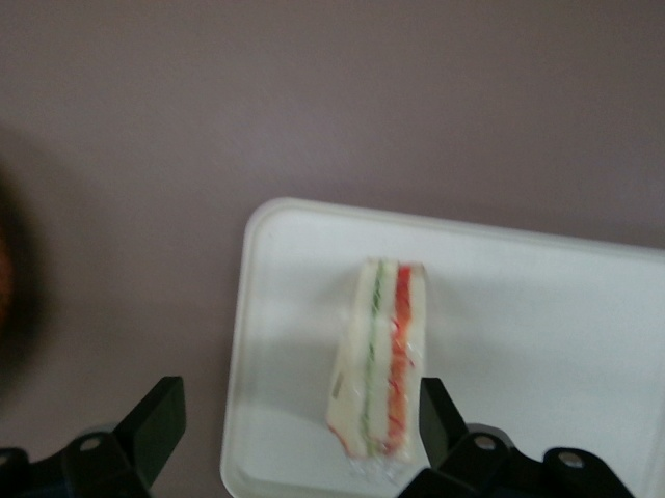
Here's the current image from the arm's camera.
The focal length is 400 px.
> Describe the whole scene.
A wedge-shaped sandwich with green and red filling layers lies on a white tray with rounded corners, on a plain greyish-brown surface. Two black gripper fingers reach in from the bottom of the picture. At the left edge, part of a dark, round-edged object with a reddish-brown area is just in view.
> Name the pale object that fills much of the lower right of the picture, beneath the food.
It is a white tray with rounded corners and a raised rim.
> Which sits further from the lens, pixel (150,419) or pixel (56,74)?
pixel (56,74)
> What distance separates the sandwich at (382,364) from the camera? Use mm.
274 millimetres
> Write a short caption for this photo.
Wrapped sandwich on a white tray
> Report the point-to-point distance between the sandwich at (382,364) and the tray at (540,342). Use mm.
148 millimetres
